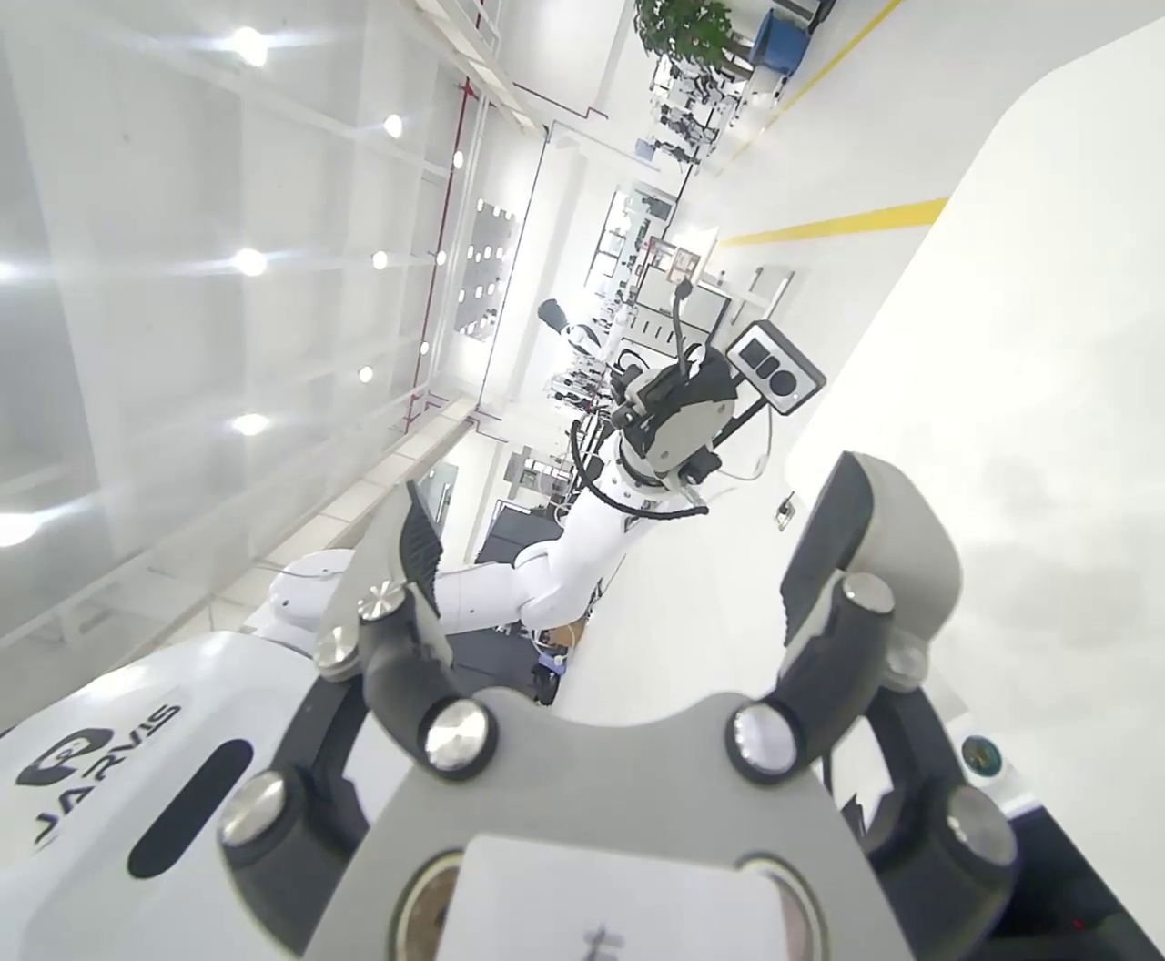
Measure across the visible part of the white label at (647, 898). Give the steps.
True size: about 3.6 cm
Edges: (453, 898), (779, 898)
Size in pixels = 779 - 453 = 326 px
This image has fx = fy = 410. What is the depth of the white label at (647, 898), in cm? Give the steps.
Distance from the camera = focal length * true size / size in pixels = 410 * 3.6 / 326 = 4.5 cm
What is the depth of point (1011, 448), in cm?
37.2
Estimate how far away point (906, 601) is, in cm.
7.4
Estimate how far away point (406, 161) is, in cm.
587.8
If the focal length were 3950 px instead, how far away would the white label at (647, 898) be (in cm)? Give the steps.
Distance from the camera = focal length * true size / size in pixels = 3950 * 3.6 / 326 = 43.6 cm
